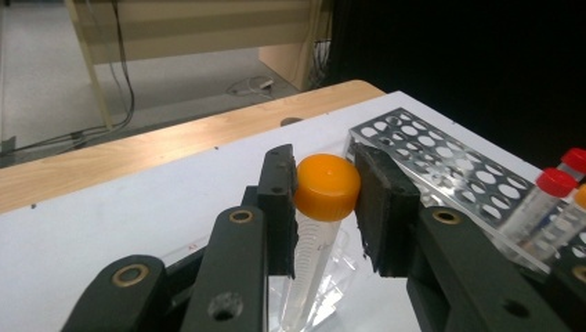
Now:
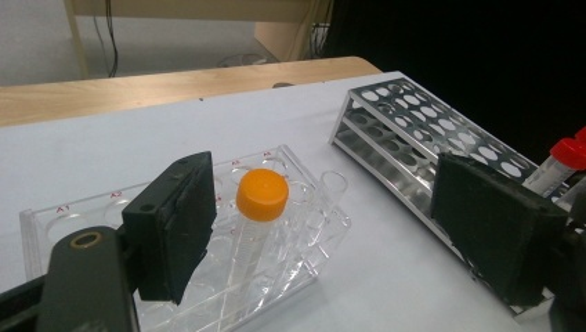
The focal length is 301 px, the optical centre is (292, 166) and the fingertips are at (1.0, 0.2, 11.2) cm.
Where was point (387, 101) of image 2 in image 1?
[386, 136]
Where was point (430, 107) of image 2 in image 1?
[428, 135]
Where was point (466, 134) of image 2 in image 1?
[464, 160]
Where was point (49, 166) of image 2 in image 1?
[93, 230]
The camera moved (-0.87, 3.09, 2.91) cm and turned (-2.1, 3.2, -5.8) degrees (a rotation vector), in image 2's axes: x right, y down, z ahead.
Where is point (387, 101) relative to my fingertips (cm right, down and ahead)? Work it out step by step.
Same point in image 1: (386, 136)
Lens distortion: small
Corrected for the turn = (386, 136) rotated by (2.1, -3.2, 5.8) degrees = (371, 134)
Disparity in y = 134 - 101 = 33 px
Pixels from centre = 134 - 166 = -32 px
Depth = (focal length * move down - pixels from centre * move ahead) / disparity = (301 * 3.09 - (-32) * 2.91) / 33 = (930.09 - (-93.12)) / 33 = 1023.21 / 33 = 31.0 cm
Right of the camera = (x - centre x) * depth / focal length = (387 - 292) * 31.0 / 301 = 9.8 cm
Down from the camera = (y - centre y) * depth / focal length = (101 - 166) * 31.0 / 301 = -6.7 cm
Offset = (right, down, depth) - fingertips = (9.8, -6.7, 31.0) - (1.0, 0.2, 11.2) = (8.8, -6.9, 19.8) cm
Between the fingers? no
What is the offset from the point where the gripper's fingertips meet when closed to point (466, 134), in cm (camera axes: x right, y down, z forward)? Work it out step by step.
Same point in image 1: (464, 160)
Lens distortion: small
Corrected for the turn = (464, 160) rotated by (2.1, -3.2, 5.8) degrees = (443, 165)
Disparity in y = 165 - 134 = 31 px
Pixels from centre = 165 - 166 = -1 px
Depth = (focal length * move down - pixels from centre * move ahead) / disparity = (301 * 3.09 - (-1) * 2.91) / 31 = (930.09 - (-2.91)) / 31 = 933 / 31 = 30.1 cm
Right of the camera = (x - centre x) * depth / focal length = (466 - 292) * 30.1 / 301 = 17.4 cm
Down from the camera = (y - centre y) * depth / focal length = (134 - 166) * 30.1 / 301 = -3.2 cm
Offset = (right, down, depth) - fingertips = (17.4, -3.2, 30.1) - (1.0, 0.2, 11.2) = (16.4, -3.4, 18.9) cm
Between the fingers? no
